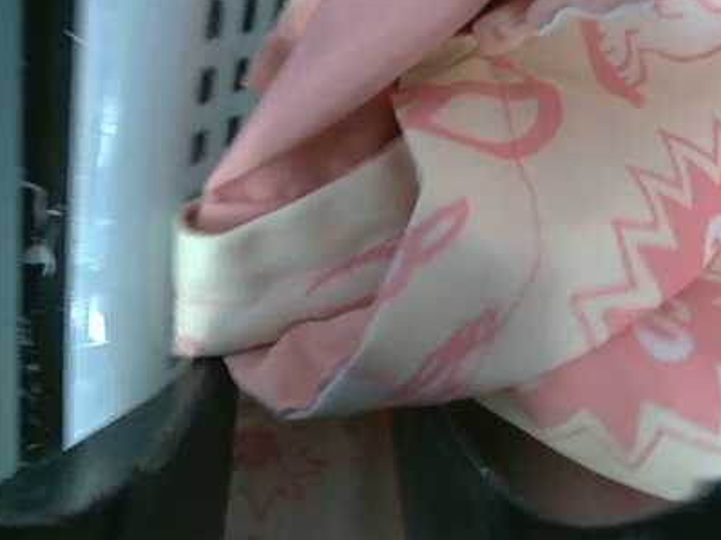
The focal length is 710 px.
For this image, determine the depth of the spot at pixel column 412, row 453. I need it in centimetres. It's roughly 11.3cm from the lens.
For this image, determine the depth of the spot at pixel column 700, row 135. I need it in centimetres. It's roughly 10.9cm from the lens.
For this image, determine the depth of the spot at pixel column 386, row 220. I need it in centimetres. It's roughly 10.2cm from the lens.
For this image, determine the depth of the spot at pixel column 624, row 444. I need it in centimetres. It's roughly 10.0cm from the lens.
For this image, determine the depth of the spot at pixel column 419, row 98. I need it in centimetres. It's roughly 9.8cm from the lens.
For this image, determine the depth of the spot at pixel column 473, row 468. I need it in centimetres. It's roughly 8.4cm from the lens.
